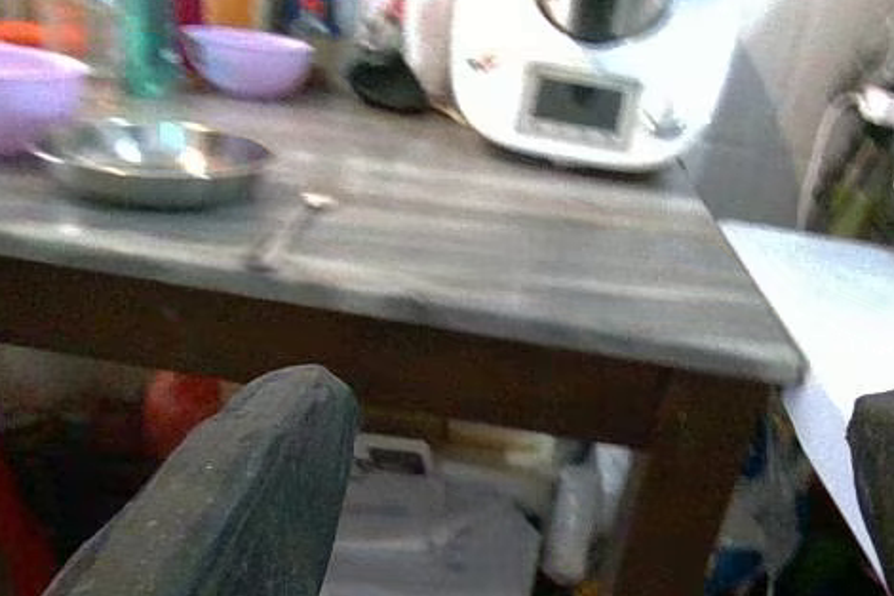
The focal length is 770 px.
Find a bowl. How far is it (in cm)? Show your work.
Location: (244, 63)
Edge pixels: (188, 57), (309, 70)
Apparent size = sqrt((309 - 188)^2 + (70 - 57)^2) = 122 px
Actual size ≈ 13.1 cm
Depth = focal length * actual size / apparent size = 770 * 13.1 / 122 = 82.7 cm
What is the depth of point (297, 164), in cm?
65.0
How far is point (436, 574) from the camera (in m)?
0.90
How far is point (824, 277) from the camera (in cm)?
60.0
